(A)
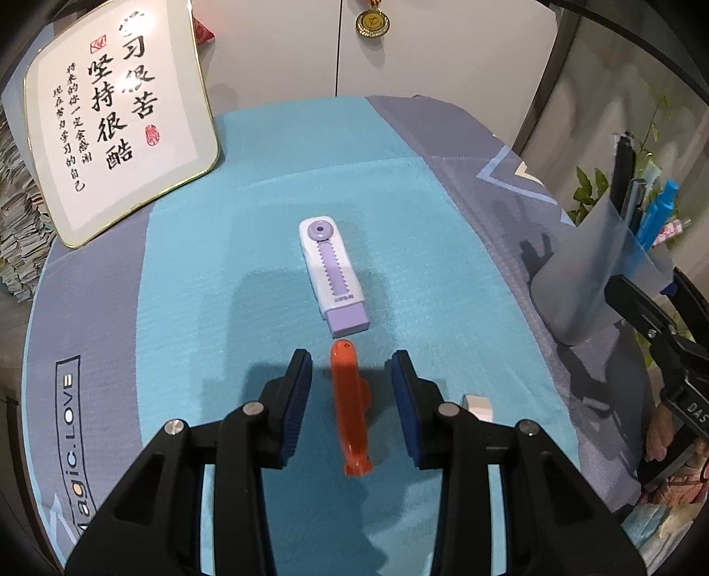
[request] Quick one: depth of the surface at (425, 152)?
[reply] approx. 243 mm
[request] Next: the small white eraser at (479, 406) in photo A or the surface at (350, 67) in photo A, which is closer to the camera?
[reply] the small white eraser at (479, 406) in photo A
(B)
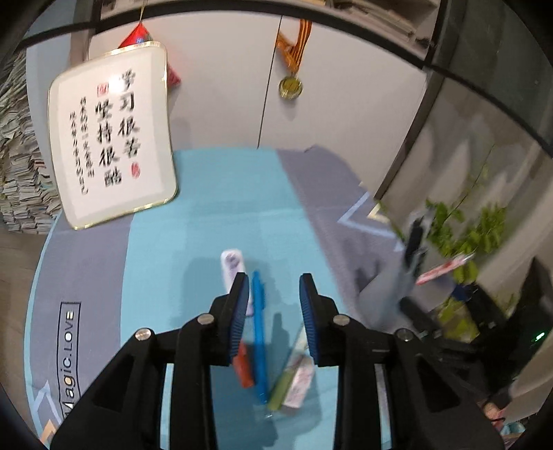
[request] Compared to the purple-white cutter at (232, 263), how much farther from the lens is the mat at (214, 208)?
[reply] approx. 68 mm
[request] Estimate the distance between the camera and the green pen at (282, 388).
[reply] approx. 149 mm
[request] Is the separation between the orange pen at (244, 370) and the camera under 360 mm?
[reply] yes
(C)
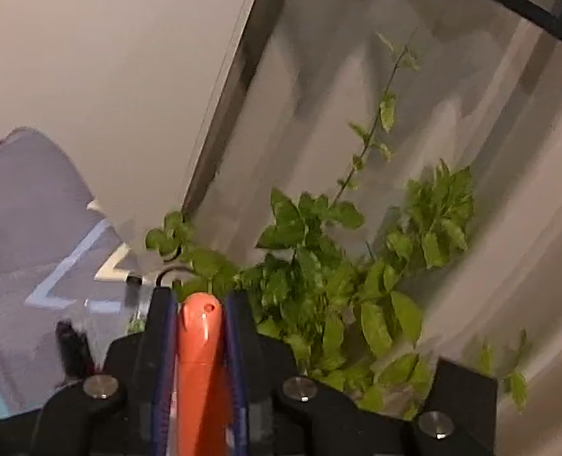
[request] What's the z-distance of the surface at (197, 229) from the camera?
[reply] approx. 1074 mm
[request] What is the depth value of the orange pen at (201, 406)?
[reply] approx. 103 mm
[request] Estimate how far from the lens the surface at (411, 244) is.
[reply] approx. 606 mm
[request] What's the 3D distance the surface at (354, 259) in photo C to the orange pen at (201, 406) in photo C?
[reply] approx. 655 mm
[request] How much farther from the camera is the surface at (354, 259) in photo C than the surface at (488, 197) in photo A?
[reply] 525 mm
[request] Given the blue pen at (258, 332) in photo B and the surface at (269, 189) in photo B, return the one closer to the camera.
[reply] the blue pen at (258, 332) in photo B
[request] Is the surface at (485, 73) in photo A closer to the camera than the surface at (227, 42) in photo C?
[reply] yes
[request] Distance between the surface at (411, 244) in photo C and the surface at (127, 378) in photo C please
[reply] approx. 568 mm
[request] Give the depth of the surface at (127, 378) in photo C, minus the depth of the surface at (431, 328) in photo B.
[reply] -43 mm
